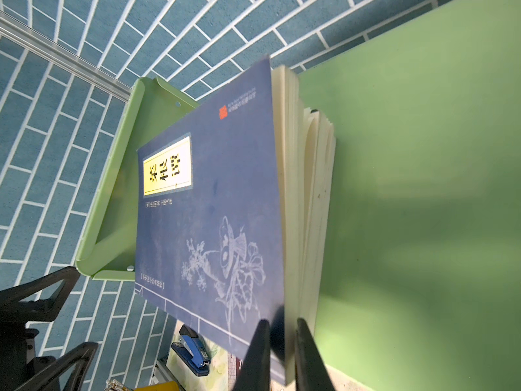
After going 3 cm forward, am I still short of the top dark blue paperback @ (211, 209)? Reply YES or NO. YES
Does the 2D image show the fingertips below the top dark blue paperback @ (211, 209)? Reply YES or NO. YES
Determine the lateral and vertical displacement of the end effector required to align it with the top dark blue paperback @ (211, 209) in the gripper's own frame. left 3.8 cm; up 2.6 cm
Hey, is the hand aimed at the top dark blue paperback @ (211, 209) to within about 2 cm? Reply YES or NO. NO
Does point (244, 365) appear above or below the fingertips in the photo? below
